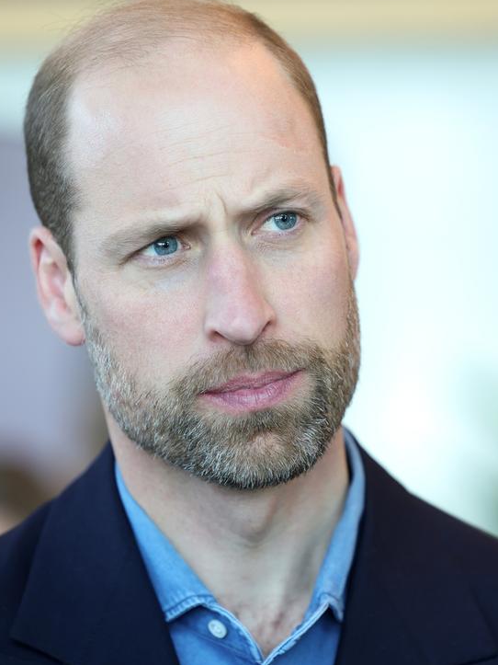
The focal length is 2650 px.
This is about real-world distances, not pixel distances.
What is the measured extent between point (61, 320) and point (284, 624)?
0.75m

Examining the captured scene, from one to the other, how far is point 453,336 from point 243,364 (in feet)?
18.7

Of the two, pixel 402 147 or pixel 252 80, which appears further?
pixel 402 147

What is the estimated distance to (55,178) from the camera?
4759mm

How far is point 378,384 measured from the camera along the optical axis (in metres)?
9.95

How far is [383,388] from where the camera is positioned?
9941mm

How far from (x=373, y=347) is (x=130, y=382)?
18.2 ft

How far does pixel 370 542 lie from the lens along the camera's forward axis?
477cm

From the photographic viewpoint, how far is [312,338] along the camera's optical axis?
438 cm

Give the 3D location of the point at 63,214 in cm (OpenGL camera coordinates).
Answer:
(-33, 21, -472)

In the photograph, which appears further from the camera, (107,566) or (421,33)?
(421,33)

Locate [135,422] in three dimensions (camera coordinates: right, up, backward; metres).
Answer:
(-0.19, -0.15, -4.50)

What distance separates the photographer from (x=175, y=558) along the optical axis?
459cm

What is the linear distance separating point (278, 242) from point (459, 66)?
5.59m

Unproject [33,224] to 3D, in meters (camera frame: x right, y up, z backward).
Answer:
(-0.84, 0.42, -10.28)

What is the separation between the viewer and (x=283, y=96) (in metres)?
4.57

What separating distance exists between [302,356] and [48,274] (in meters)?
0.79

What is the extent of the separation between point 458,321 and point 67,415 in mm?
1617

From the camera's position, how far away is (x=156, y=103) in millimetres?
4412

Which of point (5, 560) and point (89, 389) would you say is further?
point (89, 389)

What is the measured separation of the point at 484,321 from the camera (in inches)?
389
